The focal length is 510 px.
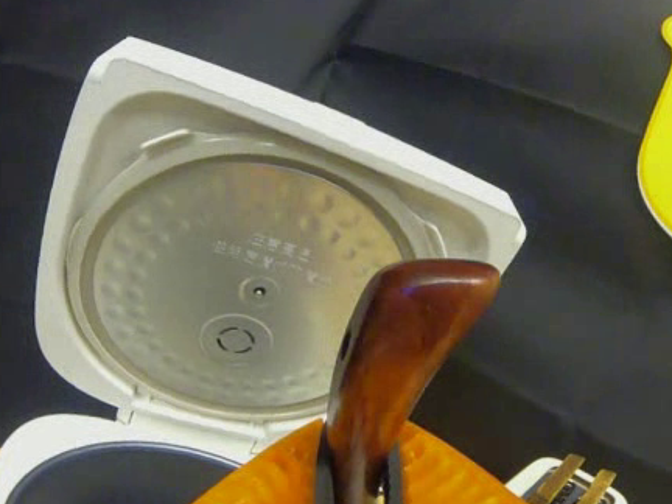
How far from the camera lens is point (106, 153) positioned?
8.12 inches

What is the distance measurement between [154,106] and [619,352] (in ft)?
1.973

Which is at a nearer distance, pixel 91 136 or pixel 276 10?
pixel 91 136

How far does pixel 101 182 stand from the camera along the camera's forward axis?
21.4cm

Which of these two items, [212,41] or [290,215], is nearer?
[290,215]

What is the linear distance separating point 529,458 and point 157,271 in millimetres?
594

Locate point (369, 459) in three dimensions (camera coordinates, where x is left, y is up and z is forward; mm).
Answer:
(-8, -58, 114)

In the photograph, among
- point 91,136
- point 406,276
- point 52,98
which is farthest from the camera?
point 52,98

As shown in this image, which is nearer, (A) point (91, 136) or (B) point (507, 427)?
(A) point (91, 136)

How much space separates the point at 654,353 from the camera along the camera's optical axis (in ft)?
1.723

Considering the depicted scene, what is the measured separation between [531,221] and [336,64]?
1.519ft

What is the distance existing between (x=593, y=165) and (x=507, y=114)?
14.9cm

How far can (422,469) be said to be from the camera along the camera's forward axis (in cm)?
11.2

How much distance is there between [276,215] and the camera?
0.799ft

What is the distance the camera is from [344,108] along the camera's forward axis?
80.6cm

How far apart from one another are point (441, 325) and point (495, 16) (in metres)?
0.737

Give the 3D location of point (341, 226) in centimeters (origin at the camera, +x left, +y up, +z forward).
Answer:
(-0.3, 1.4, 25.2)

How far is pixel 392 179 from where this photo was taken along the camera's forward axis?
0.794 ft

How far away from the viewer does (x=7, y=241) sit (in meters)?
0.776

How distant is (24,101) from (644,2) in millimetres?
1004

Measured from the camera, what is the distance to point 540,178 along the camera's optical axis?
0.624 metres

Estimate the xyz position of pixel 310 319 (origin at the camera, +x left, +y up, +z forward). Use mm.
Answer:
(14, -43, 278)

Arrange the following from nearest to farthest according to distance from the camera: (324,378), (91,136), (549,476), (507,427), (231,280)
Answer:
(91,136) → (231,280) → (324,378) → (549,476) → (507,427)
